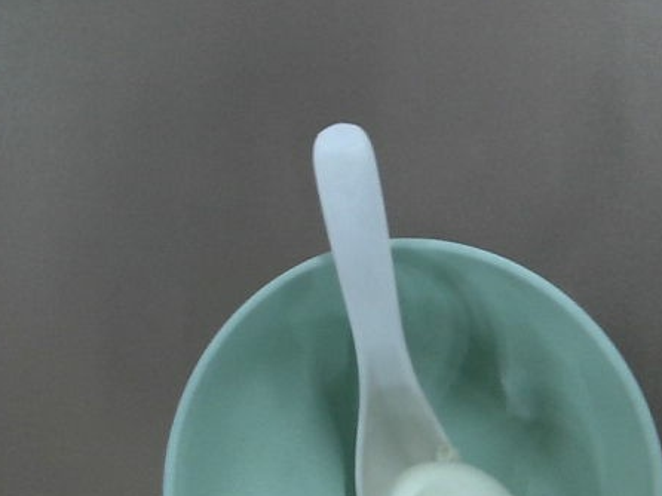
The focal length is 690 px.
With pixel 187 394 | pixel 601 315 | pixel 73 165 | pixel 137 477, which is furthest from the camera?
pixel 73 165

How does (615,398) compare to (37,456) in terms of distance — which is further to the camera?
(37,456)

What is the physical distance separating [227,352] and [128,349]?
78 mm

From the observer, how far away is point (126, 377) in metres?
0.270

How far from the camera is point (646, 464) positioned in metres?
0.170

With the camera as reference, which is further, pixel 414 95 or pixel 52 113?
pixel 52 113

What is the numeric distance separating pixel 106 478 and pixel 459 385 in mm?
139

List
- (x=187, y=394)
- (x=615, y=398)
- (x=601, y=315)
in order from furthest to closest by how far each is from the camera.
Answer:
1. (x=601, y=315)
2. (x=187, y=394)
3. (x=615, y=398)

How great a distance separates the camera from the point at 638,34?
0.819 feet

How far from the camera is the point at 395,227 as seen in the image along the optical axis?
0.256 m

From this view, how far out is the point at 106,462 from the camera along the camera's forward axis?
0.867 feet

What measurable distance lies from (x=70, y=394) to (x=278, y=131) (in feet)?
0.434

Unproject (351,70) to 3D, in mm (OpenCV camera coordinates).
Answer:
(8, -71, 275)

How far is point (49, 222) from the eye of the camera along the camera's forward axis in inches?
11.58

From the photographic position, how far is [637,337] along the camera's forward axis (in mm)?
227

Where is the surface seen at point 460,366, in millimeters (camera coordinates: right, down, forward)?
(43, 39, 227)

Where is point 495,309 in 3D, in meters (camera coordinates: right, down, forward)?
(0.050, 0.019, 0.205)

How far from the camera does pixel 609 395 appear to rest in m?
0.181

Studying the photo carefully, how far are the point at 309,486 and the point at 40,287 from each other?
5.57 inches

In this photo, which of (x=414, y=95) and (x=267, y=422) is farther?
(x=414, y=95)

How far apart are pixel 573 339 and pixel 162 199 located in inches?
6.78

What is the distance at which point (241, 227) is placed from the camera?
0.272 m

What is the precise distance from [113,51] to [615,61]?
0.679ft
